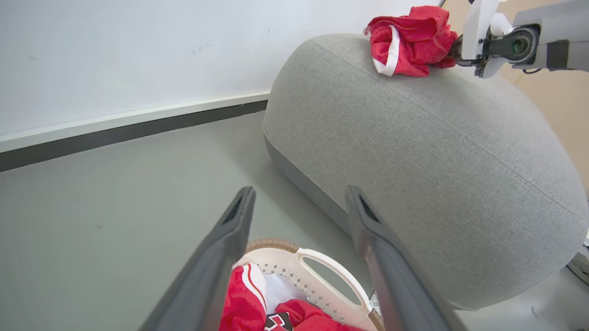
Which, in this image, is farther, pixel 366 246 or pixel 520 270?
pixel 520 270

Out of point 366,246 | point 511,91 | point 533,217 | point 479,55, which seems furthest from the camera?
point 511,91

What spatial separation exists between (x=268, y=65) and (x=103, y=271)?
634mm

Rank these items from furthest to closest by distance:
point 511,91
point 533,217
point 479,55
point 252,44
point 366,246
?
point 252,44
point 511,91
point 479,55
point 533,217
point 366,246

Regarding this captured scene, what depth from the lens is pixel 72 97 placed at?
38.3 centimetres

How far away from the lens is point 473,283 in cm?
32.5

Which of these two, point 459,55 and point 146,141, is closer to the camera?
point 459,55

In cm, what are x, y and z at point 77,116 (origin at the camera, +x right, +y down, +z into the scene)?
(-41.5, -11.2, 40.5)

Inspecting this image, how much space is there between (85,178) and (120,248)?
0.559ft

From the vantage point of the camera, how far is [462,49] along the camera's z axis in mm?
310

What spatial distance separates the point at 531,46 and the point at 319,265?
461 millimetres

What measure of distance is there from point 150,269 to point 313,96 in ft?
1.280

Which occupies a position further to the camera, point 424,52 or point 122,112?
point 122,112

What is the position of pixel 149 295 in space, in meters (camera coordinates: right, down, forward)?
(-0.215, 0.178, 0.320)

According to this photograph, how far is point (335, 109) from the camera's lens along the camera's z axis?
14.60 inches

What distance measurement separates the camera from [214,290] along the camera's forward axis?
63 mm

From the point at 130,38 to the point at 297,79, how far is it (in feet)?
1.027

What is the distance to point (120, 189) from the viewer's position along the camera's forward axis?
41.7 cm

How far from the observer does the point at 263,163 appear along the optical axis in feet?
1.982

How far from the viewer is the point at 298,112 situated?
419 mm

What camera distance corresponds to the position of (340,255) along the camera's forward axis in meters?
0.480

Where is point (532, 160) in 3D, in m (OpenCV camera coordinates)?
(0.316, -0.020, 0.283)

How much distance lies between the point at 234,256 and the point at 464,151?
336mm
